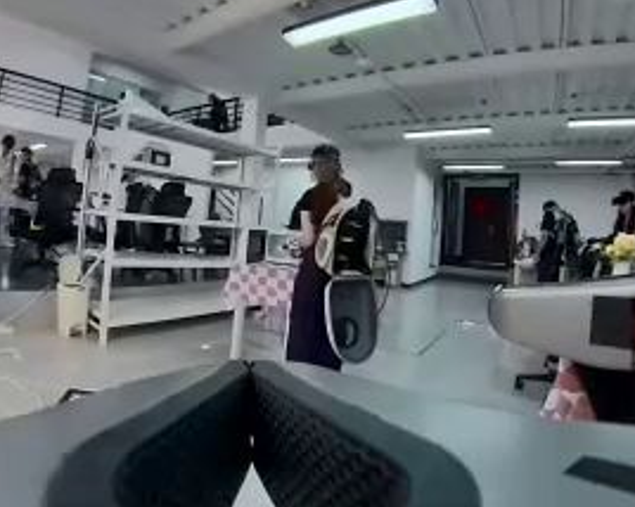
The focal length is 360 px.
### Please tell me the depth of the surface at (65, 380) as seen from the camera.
1.74 m

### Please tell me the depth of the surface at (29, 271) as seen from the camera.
2.84 m

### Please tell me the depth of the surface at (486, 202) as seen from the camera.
6.09 m

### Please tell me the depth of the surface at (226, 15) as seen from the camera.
2.39 m

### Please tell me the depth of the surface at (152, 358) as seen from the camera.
2.34 m

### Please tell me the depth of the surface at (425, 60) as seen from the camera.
3.38 m

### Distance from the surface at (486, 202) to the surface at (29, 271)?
6.68 m

